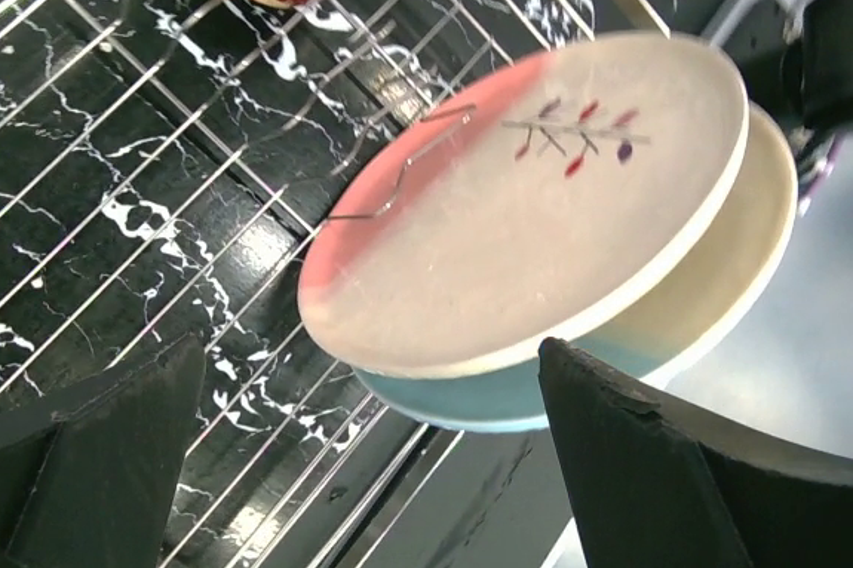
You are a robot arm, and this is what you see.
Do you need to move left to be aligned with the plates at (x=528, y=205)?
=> no
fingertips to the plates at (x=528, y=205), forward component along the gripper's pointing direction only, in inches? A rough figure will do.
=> 4 inches
